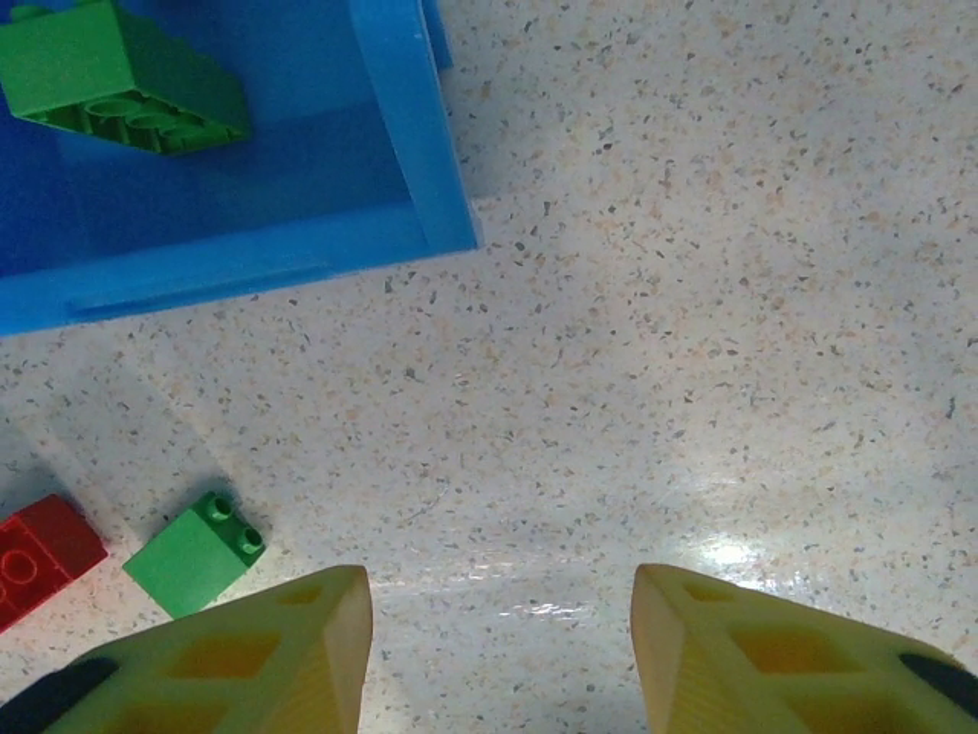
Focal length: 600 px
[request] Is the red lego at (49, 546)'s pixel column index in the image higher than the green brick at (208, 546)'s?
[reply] no
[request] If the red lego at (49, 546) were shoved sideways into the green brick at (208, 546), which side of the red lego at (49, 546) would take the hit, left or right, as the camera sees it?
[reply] right
